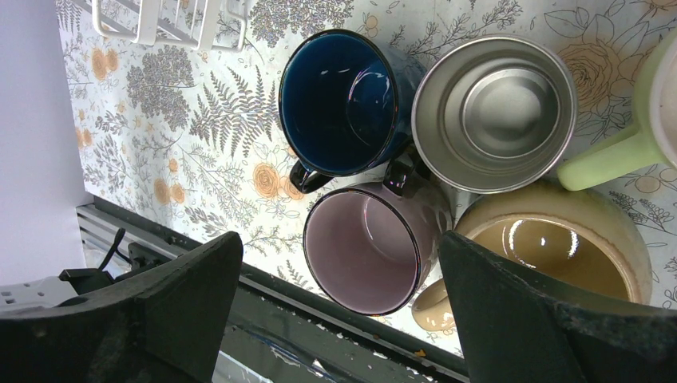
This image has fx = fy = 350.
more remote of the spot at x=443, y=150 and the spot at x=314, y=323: The spot at x=314, y=323.
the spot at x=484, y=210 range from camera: 186 mm.
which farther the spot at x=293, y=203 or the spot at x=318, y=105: The spot at x=293, y=203.
